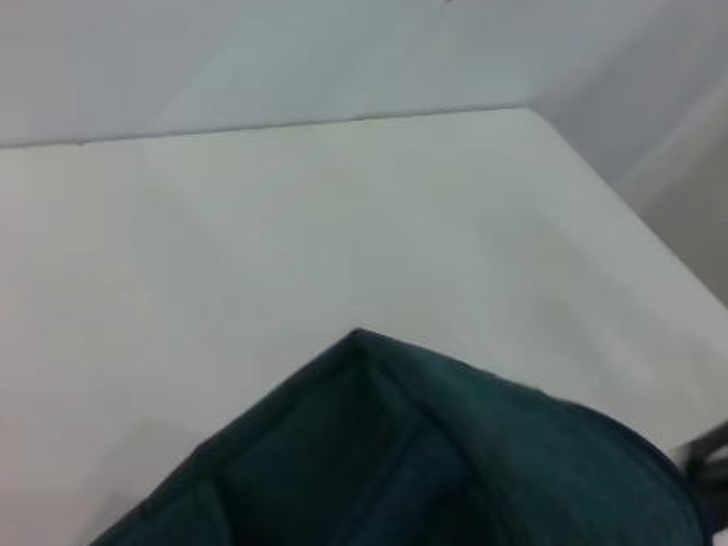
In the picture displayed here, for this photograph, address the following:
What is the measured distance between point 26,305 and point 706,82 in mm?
977

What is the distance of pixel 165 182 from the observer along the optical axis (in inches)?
20.70

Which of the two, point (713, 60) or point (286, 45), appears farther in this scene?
point (713, 60)

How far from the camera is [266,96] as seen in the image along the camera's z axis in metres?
0.580

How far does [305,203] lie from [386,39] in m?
0.113

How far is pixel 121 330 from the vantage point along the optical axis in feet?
1.450

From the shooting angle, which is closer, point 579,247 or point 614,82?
point 579,247

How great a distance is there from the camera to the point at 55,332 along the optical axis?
0.420 meters

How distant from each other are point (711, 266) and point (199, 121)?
1.212m

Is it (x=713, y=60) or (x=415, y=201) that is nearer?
(x=415, y=201)

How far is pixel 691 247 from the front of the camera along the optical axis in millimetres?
1610

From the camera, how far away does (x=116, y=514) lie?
0.382 m

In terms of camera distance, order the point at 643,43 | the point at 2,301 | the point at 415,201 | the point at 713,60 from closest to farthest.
1. the point at 2,301
2. the point at 415,201
3. the point at 643,43
4. the point at 713,60

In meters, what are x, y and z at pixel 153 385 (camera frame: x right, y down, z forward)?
(-0.088, 0.047, 0.433)

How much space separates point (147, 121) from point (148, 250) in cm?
7.8

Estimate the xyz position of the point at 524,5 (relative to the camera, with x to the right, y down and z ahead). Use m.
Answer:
(0.109, -0.182, 0.703)

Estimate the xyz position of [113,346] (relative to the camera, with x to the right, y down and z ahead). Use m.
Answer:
(-0.105, 0.031, 0.434)

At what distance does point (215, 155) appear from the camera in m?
0.567

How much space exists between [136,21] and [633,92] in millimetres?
713

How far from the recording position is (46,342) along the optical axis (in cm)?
41.4

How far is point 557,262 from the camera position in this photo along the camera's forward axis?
73.0 centimetres

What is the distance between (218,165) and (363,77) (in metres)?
0.125

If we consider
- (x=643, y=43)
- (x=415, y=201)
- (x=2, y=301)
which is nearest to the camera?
(x=2, y=301)
